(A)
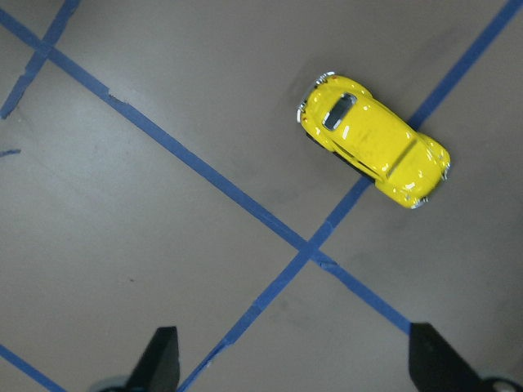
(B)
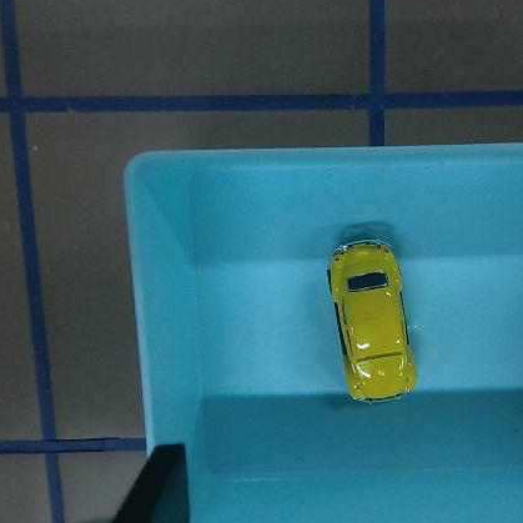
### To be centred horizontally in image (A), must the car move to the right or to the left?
left

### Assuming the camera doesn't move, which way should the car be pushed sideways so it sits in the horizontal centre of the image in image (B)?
left

